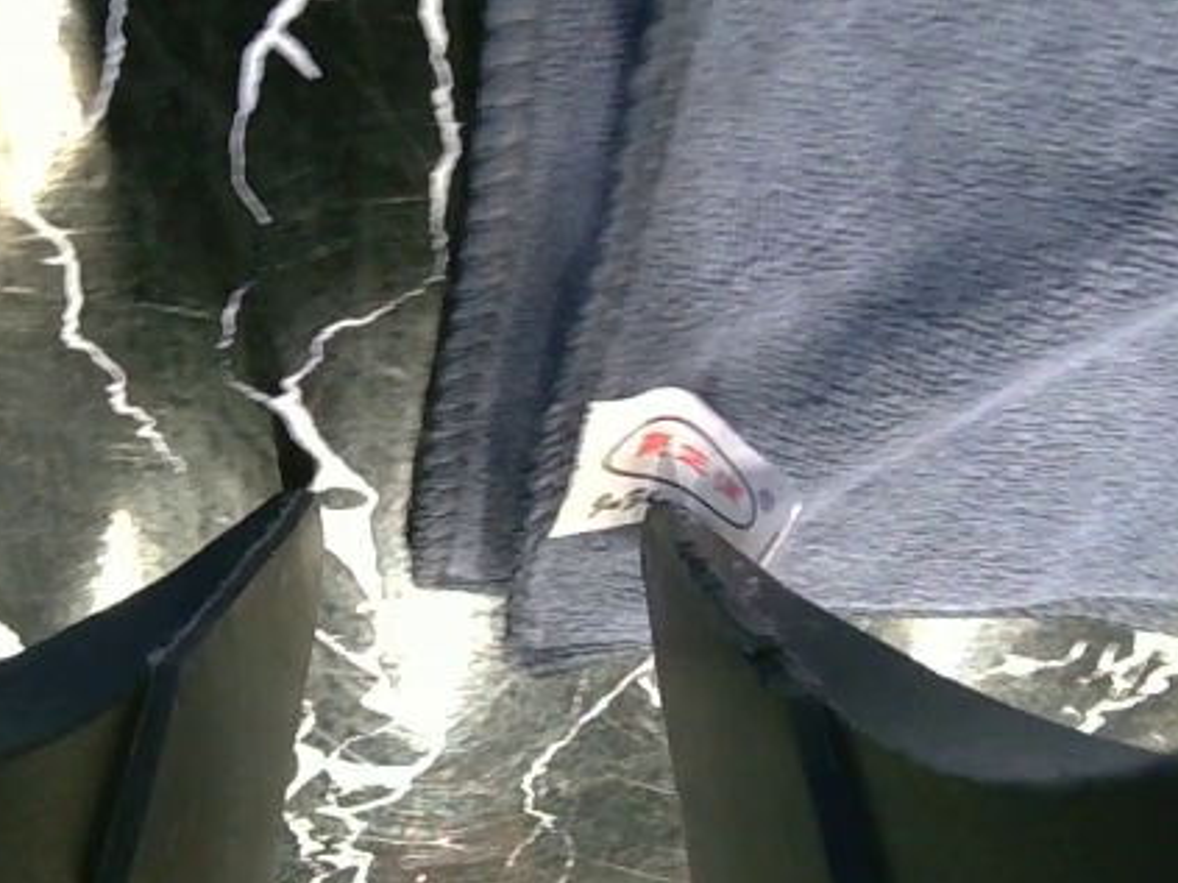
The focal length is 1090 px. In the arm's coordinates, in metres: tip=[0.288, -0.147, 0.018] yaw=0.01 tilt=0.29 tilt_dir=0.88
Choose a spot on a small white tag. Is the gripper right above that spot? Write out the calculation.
Small white tag: at (653, 447)
Spot straight below the gripper: (473, 500)
Gap right in the picture ≈ 0.024 m
Gap up in the picture ≈ 0.011 m
Picture right, in the arm's axes = (cos(yaw), sin(yaw)) = (cos(0.01), sin(0.01)) = (1.000, 0.010)
Picture up, in the arm's axes = (-sin(yaw), cos(yaw)) = (-0.010, 1.000)
Move = gap right × picture right + gap up × picture up = 0.024 × (1.000, 0.010) + 0.011 × (-0.010, 1.000) = (0.024, 0.011) m
Goal = tip + move = (0.288, -0.147) + (0.024, 0.011) = (0.312, -0.136) m
Length of the move = √(0.024² + 0.011²) = 0.026 m
Lined up (within 0.02 m)? 0.026 ≥ 0.02, so no
